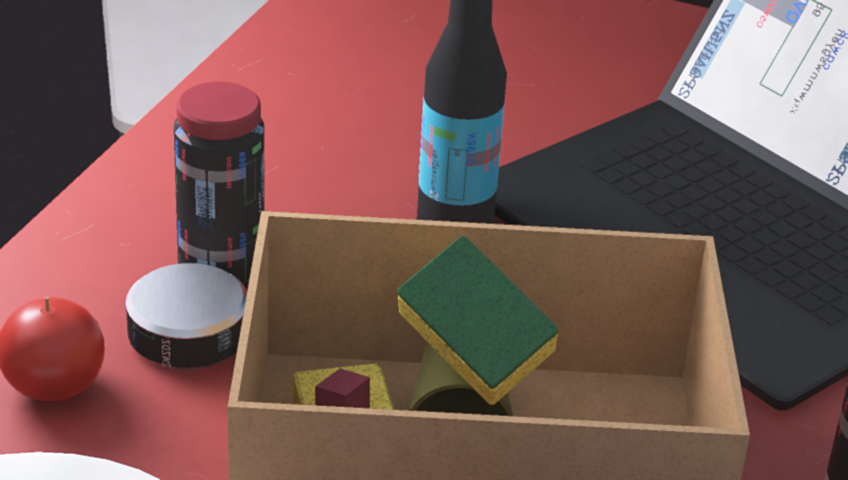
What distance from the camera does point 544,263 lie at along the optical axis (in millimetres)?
1220

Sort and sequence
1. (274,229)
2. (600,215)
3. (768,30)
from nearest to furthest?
(274,229), (600,215), (768,30)

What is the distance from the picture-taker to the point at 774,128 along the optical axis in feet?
4.91

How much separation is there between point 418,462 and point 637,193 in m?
0.45

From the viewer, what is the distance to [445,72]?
131.4cm

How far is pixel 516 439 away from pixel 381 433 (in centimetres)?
7.8

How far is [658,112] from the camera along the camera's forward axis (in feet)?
5.09

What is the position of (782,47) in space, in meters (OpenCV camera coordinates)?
(0.296, -0.159, 1.506)

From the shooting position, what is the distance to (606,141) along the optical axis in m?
1.51

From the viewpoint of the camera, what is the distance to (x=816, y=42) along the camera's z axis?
1.49 m

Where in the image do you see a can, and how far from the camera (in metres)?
(186, 316), 1.249 metres

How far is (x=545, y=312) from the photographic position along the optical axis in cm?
124.4

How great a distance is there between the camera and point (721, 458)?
41.63 inches

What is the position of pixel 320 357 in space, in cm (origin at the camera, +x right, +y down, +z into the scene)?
(-7.2, 8.2, 127.1)

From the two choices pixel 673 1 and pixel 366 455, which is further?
pixel 673 1

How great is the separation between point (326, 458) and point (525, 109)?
57.6 centimetres

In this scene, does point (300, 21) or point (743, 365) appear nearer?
point (743, 365)

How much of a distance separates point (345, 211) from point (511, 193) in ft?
0.43

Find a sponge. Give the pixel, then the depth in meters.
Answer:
[477, 319], 1.128 meters
